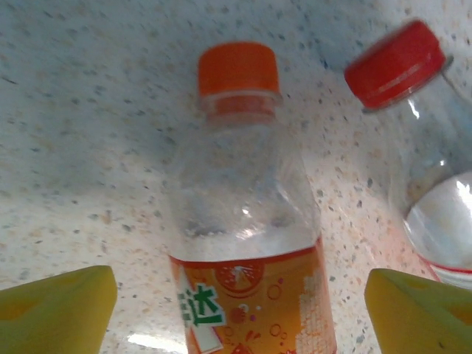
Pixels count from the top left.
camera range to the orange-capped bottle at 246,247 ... 3 inches
